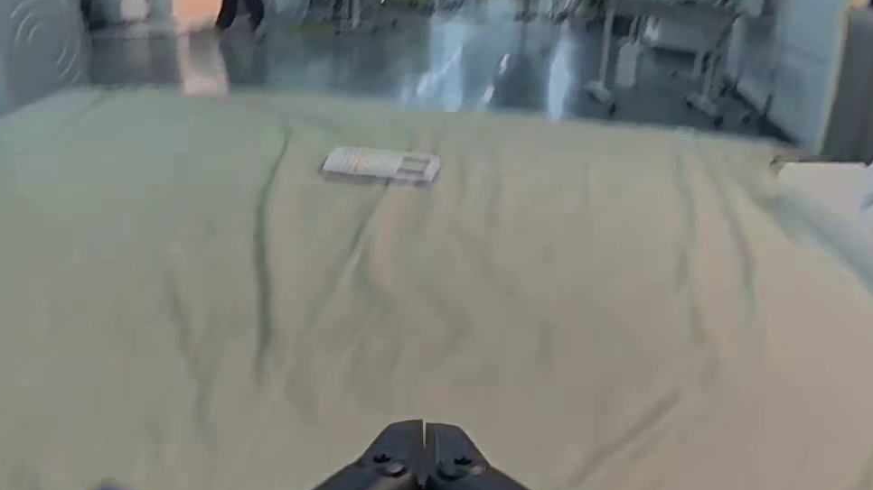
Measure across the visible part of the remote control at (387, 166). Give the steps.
Real size ≈ 16.4 cm
Opposite edges: (324, 160), (438, 171)
Size in the image = √((438 − 324)² + (171 − 160)²) = 115 px
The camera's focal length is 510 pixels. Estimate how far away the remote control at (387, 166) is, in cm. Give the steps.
Depth = focal length × real size ÷ size in the image = 510 × 16.4 ÷ 115 = 72.7 cm
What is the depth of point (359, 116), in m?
0.953
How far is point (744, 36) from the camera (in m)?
3.592
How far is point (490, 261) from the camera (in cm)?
52.5
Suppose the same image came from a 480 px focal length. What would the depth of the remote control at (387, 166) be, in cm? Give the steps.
Depth = focal length × real size ÷ size in the image = 480 × 16.4 ÷ 115 = 68.5 cm
